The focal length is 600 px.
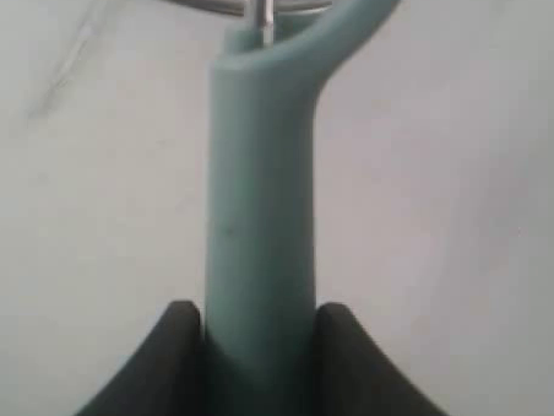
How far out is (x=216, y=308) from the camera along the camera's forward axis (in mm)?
108

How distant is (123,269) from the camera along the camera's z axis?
10.13 inches

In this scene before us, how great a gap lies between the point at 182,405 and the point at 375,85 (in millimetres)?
204

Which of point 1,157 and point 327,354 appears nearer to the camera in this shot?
point 327,354

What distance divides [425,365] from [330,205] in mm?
83

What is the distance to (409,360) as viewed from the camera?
27.1 centimetres

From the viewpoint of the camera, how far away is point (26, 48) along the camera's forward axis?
0.25 m

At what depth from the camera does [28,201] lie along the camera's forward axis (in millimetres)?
253

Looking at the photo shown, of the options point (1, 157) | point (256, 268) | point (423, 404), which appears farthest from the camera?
point (1, 157)

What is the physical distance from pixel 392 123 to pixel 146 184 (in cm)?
11.1

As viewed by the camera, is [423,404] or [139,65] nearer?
[423,404]

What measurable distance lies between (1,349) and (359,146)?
17.6 centimetres

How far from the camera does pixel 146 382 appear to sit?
8.7 centimetres

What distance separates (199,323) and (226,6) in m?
0.13

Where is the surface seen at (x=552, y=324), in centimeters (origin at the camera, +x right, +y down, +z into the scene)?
(12.3, 5.2, 27.8)

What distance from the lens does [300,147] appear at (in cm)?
10.5

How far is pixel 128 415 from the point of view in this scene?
79 millimetres

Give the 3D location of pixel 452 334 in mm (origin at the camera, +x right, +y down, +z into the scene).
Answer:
(78, 56, 273)

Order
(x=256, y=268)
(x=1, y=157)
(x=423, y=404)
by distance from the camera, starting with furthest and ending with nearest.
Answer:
(x=1, y=157), (x=256, y=268), (x=423, y=404)

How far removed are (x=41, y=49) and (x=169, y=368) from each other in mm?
204

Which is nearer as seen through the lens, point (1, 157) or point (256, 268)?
point (256, 268)

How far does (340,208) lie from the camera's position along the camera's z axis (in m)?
0.27

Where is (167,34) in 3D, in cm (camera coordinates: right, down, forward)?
(-4.7, -7.4, 25.8)
